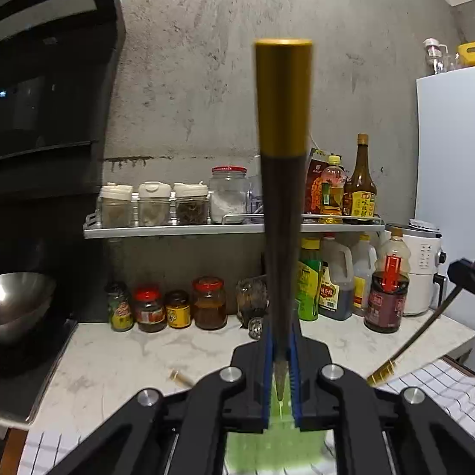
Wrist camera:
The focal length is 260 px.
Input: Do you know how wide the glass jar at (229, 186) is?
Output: 90 millimetres
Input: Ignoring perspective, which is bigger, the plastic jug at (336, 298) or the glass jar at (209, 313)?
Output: The plastic jug
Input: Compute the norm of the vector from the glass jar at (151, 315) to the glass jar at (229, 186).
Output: 381 millimetres
